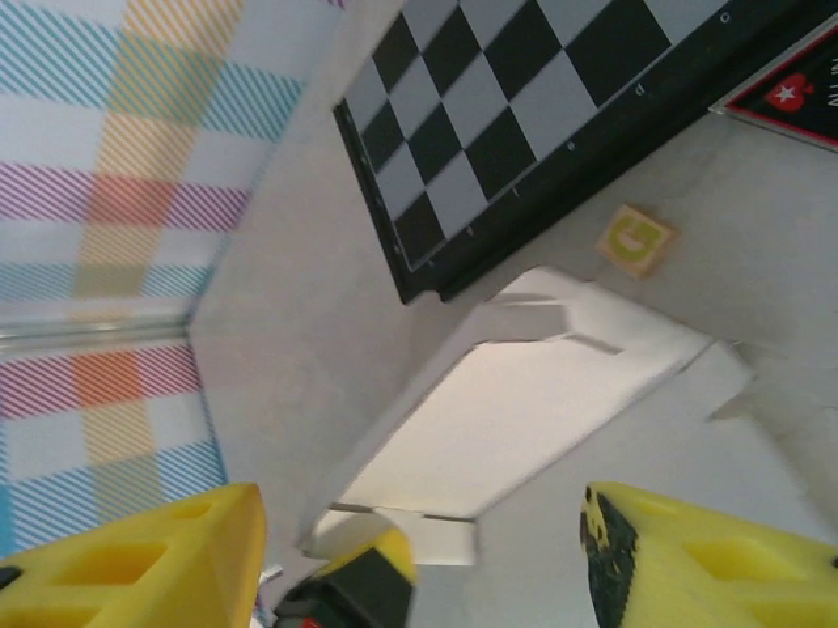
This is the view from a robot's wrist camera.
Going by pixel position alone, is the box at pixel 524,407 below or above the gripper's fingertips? above
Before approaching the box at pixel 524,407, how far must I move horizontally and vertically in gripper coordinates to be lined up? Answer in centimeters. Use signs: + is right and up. (5.5, -8.6)
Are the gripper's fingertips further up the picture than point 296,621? yes
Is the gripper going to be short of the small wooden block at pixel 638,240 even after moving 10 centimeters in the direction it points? yes
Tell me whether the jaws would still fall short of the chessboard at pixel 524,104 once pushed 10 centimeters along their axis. yes
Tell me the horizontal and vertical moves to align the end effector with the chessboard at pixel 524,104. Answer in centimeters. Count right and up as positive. (5.8, 5.3)
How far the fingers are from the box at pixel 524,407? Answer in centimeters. 18.0
